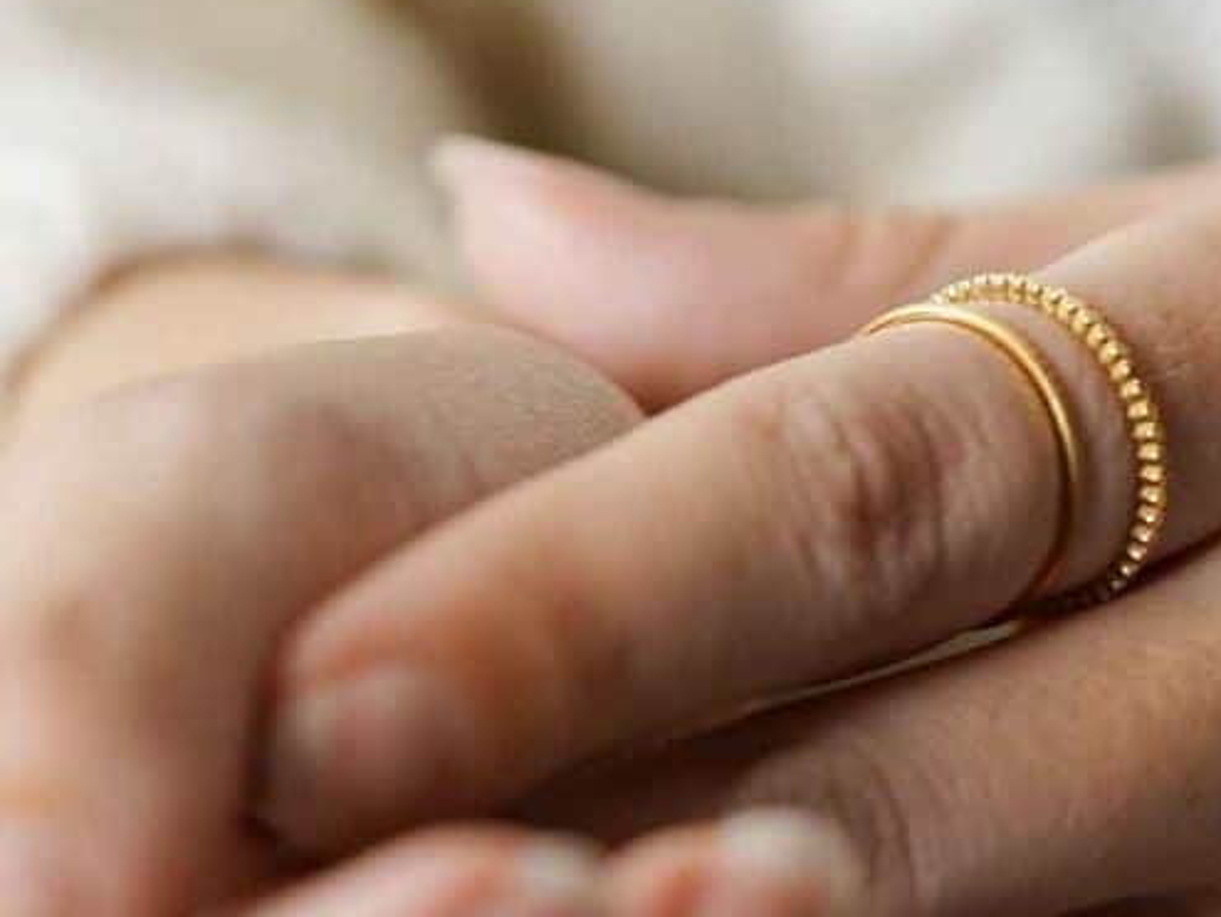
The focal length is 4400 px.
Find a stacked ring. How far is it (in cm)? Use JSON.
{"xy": [1064, 416], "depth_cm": 24.3}
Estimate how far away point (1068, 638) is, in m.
0.25
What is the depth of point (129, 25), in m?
0.34
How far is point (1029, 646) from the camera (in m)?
0.25
